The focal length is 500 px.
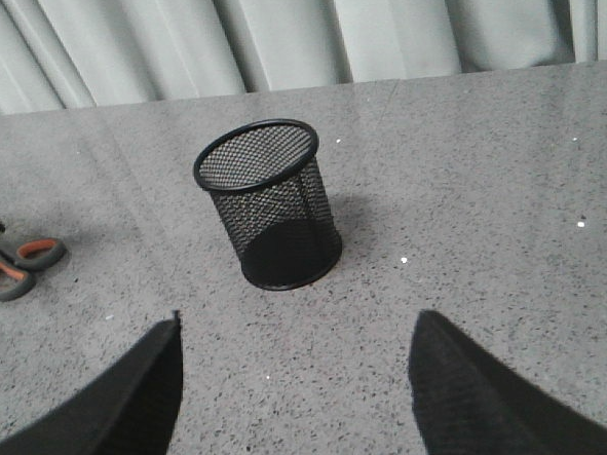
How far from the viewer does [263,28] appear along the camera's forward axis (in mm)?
620

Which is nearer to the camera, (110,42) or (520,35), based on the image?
(520,35)

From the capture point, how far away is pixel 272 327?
0.348m

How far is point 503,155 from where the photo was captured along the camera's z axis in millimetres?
435

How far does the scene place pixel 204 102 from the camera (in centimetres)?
70.2

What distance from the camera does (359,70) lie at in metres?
0.627

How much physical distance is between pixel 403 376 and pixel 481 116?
30.1cm

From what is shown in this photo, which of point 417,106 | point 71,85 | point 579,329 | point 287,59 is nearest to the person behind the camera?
point 579,329

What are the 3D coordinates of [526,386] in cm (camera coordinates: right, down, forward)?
(3.5, 2.5, 8.1)

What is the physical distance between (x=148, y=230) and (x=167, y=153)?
153 millimetres

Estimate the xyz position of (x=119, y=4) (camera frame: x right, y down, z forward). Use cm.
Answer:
(-25.3, -30.7, 69.0)

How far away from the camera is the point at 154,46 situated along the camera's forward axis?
715 mm

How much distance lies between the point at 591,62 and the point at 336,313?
39.6 centimetres

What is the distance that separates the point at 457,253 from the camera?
358 mm

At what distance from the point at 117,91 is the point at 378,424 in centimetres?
66.3

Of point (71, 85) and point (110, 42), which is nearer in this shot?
point (110, 42)

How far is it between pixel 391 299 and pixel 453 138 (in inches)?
8.15

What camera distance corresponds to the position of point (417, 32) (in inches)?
22.15

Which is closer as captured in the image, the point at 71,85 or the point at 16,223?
the point at 16,223

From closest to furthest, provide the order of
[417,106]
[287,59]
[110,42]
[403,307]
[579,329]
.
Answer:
[579,329]
[403,307]
[417,106]
[287,59]
[110,42]

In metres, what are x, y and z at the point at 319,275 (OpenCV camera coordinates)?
(0.012, 0.036, 0.373)

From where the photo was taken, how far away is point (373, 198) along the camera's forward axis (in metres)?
0.435

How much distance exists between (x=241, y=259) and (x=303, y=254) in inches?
1.91
